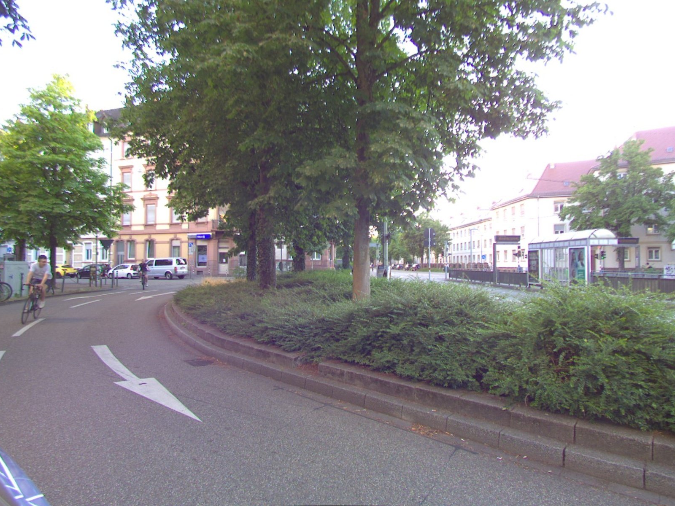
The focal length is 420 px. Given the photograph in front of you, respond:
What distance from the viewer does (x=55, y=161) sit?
20461 millimetres

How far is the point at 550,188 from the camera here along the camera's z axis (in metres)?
55.8

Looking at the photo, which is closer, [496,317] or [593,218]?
[496,317]

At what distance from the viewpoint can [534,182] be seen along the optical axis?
5885 cm

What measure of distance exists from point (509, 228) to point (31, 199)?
5683 centimetres

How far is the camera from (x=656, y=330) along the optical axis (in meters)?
3.65

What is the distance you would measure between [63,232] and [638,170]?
53127mm

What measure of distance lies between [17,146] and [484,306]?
2438 centimetres

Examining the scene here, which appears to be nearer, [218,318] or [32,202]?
[218,318]

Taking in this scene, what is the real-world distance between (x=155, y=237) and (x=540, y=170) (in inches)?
2041

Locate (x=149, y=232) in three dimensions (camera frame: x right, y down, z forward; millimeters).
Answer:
(-20125, -2061, 44973)

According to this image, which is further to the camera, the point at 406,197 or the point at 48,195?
the point at 48,195

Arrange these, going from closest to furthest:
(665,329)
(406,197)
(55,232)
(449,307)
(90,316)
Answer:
(665,329) < (449,307) < (406,197) < (90,316) < (55,232)

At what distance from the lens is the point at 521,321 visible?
498cm

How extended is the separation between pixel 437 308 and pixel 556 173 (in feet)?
200

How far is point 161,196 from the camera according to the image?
44704 millimetres

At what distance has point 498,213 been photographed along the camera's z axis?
65469 mm

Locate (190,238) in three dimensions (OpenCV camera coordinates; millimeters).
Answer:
(-14113, -1314, 40225)

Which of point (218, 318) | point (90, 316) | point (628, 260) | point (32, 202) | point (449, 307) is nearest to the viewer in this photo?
point (449, 307)

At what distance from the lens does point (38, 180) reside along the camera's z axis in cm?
2375

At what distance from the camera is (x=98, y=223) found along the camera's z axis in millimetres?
23913

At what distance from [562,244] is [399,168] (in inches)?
667

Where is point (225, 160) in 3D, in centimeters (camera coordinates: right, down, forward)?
(-283, -228, 1062)
